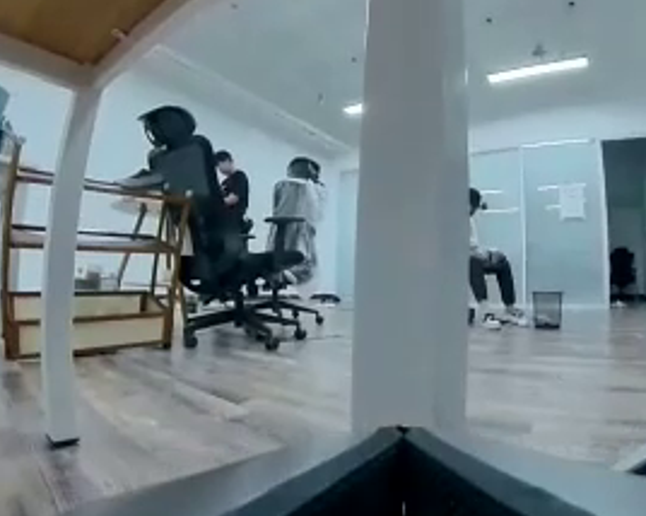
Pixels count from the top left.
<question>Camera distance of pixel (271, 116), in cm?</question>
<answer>538.5 centimeters.</answer>
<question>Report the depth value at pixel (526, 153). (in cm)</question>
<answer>447.9 centimeters.</answer>
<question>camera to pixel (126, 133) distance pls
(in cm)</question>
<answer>383.2 centimeters.</answer>
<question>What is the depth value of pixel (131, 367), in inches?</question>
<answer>48.4 inches.</answer>
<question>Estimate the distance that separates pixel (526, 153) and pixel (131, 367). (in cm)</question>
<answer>514.1 centimeters.</answer>
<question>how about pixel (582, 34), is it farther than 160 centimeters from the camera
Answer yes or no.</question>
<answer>Yes.</answer>
